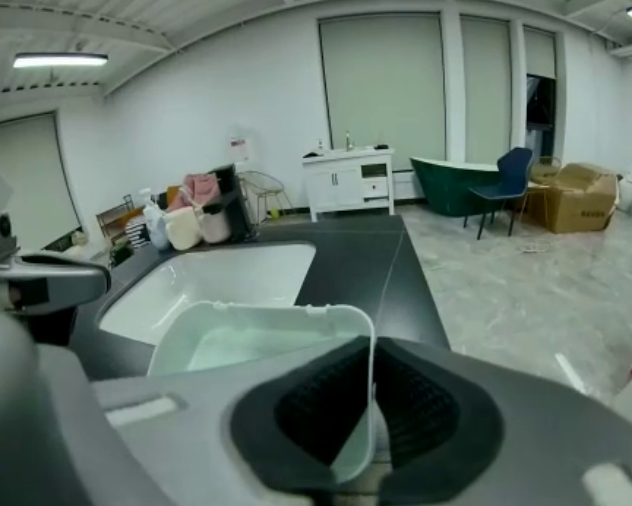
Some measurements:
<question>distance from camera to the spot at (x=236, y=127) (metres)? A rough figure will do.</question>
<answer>It's roughly 2.71 m from the lens.</answer>
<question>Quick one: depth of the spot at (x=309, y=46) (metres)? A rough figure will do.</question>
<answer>I'd say 2.05 m.</answer>
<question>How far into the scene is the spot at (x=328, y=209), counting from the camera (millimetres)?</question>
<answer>About 2570 mm.</answer>
